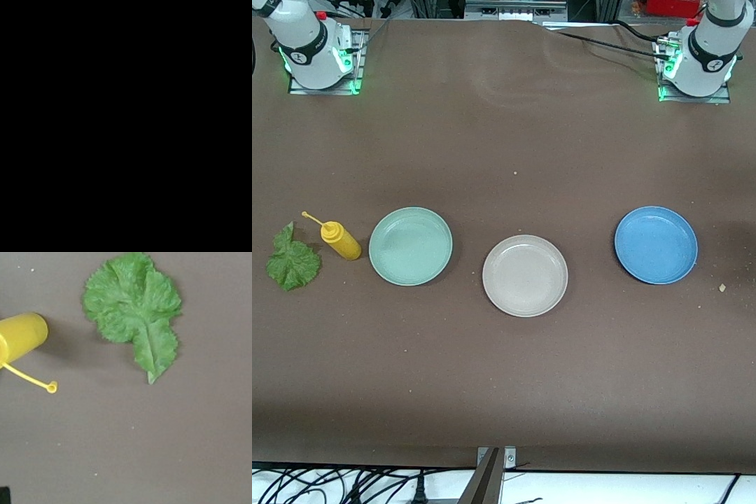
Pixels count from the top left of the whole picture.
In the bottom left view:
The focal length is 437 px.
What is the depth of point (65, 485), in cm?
61.9
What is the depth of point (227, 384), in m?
0.58
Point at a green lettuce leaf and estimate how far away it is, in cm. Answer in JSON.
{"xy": [135, 312], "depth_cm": 55.6}
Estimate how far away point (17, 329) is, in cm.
48.4
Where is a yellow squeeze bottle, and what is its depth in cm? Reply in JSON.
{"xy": [7, 340], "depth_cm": 44.7}
